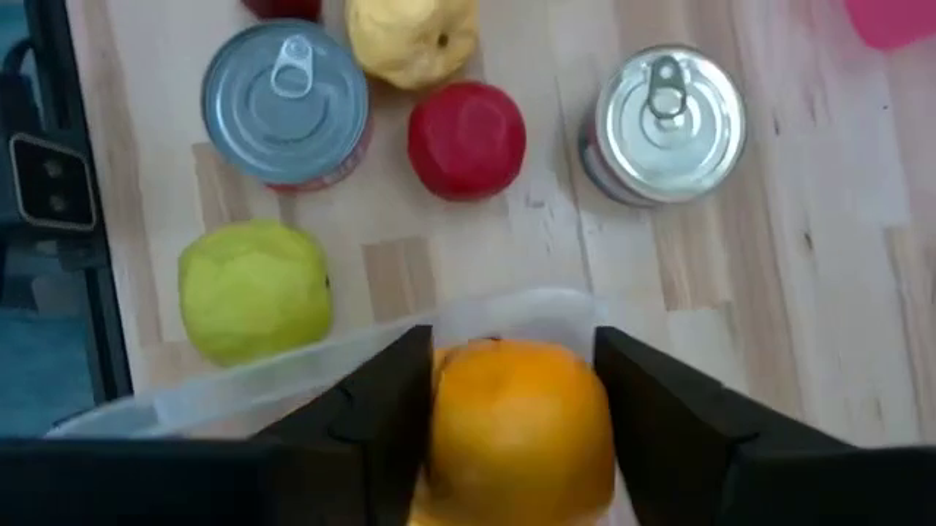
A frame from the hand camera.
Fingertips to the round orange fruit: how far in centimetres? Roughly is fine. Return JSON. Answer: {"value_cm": 3}
